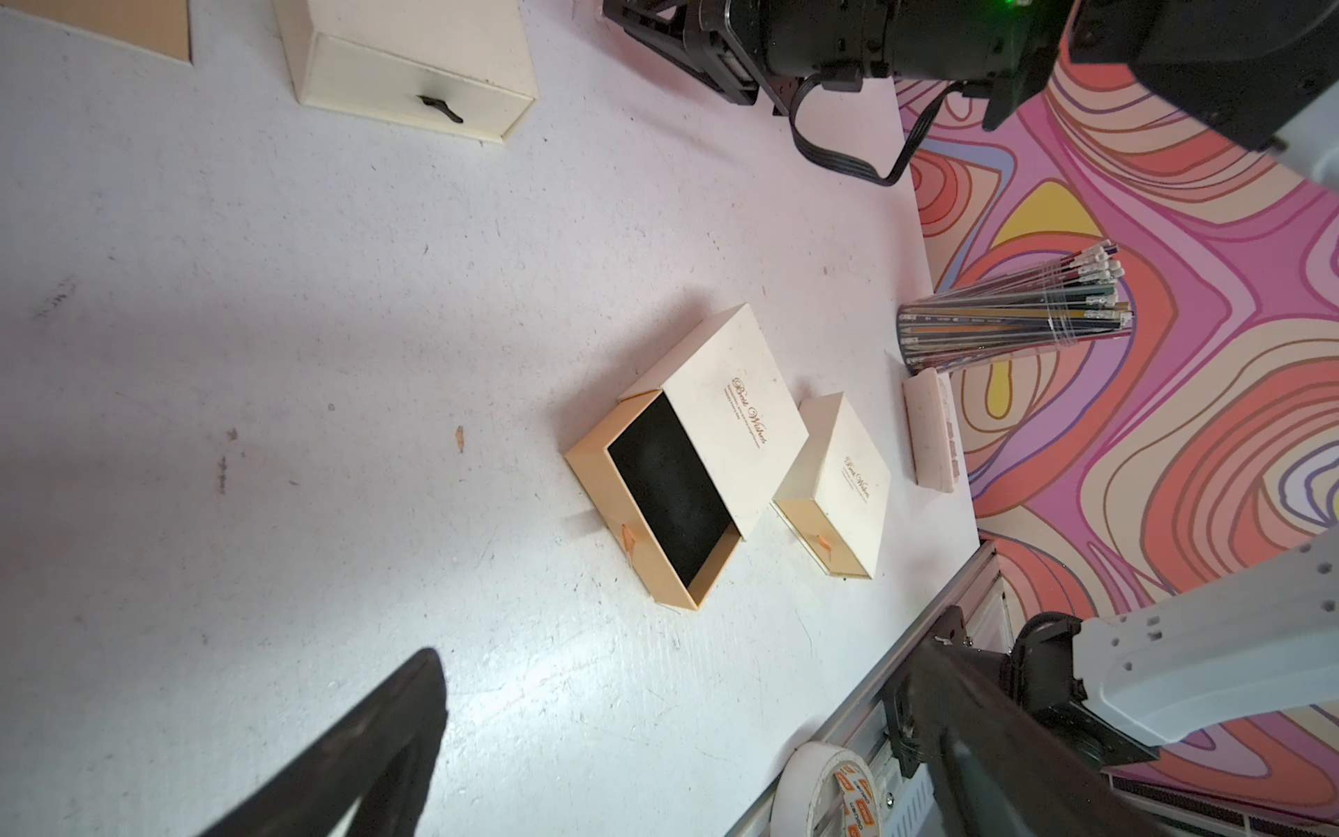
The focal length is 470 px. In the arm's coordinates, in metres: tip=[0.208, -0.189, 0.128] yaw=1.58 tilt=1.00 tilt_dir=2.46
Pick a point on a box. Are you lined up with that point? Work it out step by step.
Box: pixel (681, 466)
Where the gripper would land, going straight down: (454, 612)
Gap right in the picture: about 0.097 m
Gap up in the picture: about 0.058 m
Picture right, in the arm's axes = (cos(yaw), sin(yaw)) = (cos(1.58), sin(1.58)) = (-0.009, 1.000)
Picture up, in the arm's axes = (-sin(yaw), cos(yaw)) = (-1.000, -0.009)
Move = gap right * picture right + gap up * picture up = 0.097 * (-0.009, 1.000) + 0.058 * (-1.000, -0.009) = (-0.059, 0.096) m
Target = tip + move = (0.208, -0.189) + (-0.059, 0.096) = (0.149, -0.093) m
Distance to move = sqrt((-0.059)^2 + 0.096^2) = 0.113 m
Lined up (within 0.02 m)? 0.113 >= 0.02, so no
